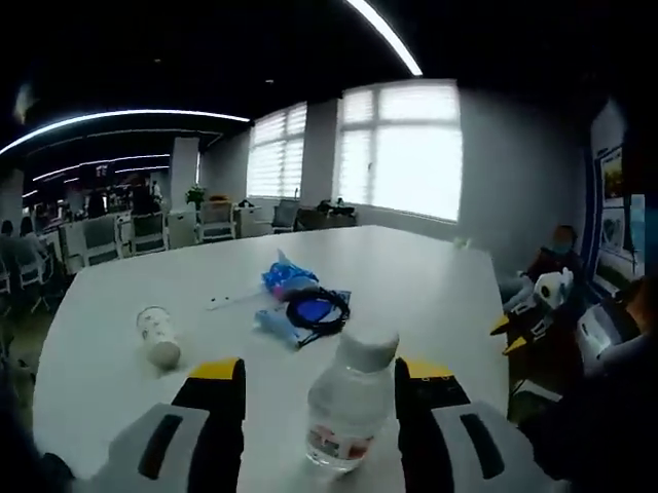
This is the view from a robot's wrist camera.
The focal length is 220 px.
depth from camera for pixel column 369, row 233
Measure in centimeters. Approximately 159 cm.
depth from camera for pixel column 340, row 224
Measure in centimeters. Approximately 260 cm.
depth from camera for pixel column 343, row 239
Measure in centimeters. Approximately 125 cm.
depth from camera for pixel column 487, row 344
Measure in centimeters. Approximately 34 cm.
